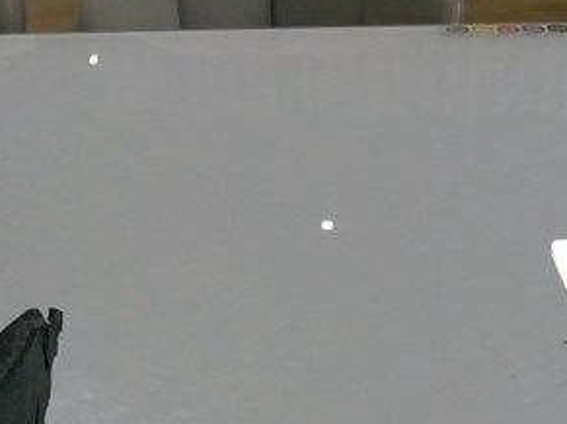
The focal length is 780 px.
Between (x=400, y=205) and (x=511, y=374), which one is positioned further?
(x=400, y=205)

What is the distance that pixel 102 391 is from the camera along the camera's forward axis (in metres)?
0.442

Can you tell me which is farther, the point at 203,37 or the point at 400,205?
the point at 203,37

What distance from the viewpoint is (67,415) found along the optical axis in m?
0.429

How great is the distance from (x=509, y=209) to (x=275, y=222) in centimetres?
17.5

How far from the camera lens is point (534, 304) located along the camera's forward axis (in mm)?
499

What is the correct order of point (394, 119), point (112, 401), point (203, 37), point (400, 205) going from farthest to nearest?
point (203, 37) → point (394, 119) → point (400, 205) → point (112, 401)

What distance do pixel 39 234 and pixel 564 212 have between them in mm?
384

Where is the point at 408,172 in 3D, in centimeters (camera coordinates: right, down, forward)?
(10.0, -3.3, 62.4)

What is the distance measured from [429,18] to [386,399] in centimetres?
60.1

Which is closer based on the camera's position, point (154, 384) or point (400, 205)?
point (154, 384)

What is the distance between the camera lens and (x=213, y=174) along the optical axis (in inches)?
24.60

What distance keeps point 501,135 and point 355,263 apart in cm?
22.3

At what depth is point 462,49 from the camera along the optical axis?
2.660 feet

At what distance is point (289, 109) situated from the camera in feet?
2.334

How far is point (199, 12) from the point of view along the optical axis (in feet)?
3.157

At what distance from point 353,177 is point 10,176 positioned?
27.6 centimetres

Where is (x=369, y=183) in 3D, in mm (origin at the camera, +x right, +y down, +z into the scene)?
(67, -23, 612)

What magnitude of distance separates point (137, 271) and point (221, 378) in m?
0.115

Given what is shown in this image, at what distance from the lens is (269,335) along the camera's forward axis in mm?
477

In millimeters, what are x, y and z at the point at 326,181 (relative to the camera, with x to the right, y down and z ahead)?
(34, -25, 615)

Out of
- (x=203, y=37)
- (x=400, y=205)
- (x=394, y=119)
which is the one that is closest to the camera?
(x=400, y=205)

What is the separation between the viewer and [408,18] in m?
0.934
